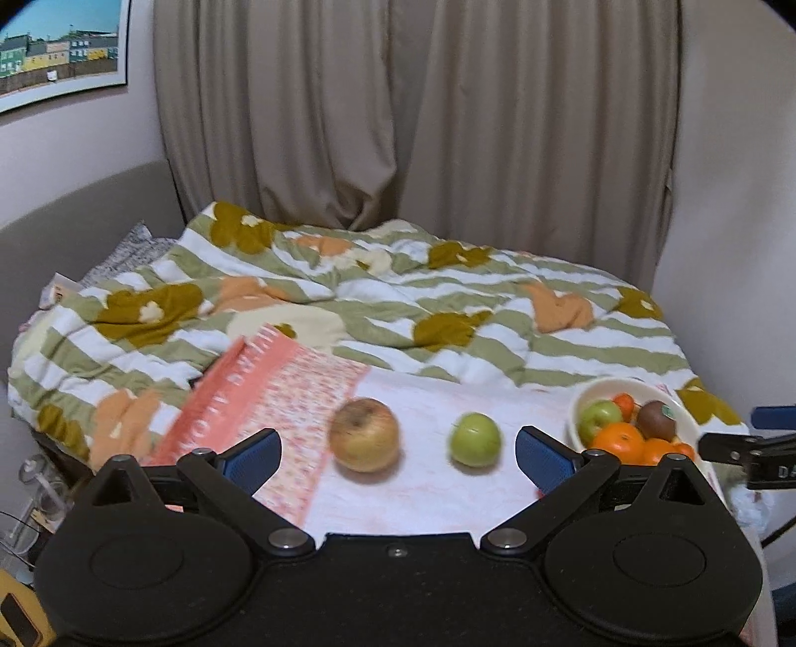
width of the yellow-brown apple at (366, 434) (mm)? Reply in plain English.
roughly 68 millimeters
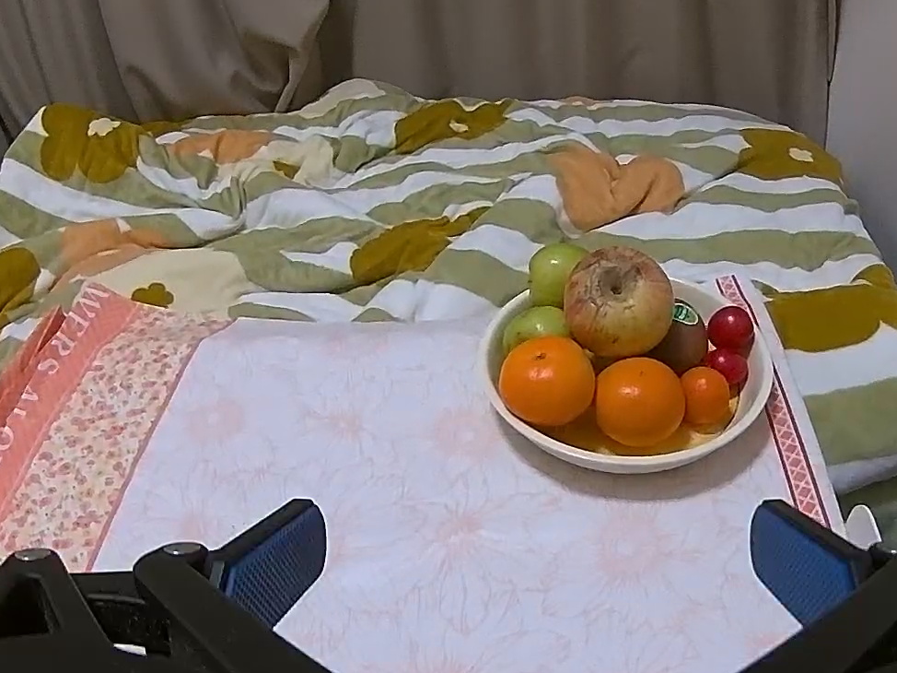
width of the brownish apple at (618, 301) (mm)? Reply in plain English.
roughly 70 millimeters
